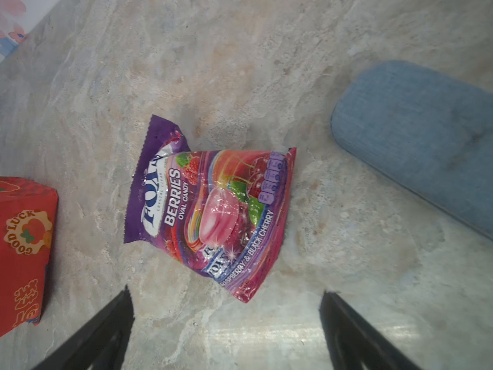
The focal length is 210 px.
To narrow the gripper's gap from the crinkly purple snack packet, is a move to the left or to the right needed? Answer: Left
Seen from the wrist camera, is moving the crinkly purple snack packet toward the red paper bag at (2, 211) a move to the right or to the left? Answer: Left
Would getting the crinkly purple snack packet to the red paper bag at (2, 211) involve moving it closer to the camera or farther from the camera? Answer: Farther
